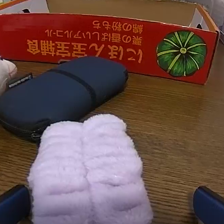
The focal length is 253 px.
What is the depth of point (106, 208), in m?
0.11
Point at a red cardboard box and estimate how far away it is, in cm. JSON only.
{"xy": [98, 44], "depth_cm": 29.2}
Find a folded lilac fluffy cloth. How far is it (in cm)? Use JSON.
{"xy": [91, 189], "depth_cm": 11.4}
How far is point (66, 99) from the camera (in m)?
0.20
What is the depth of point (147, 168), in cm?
18.5
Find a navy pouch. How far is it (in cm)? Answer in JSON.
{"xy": [61, 94], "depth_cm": 20.7}
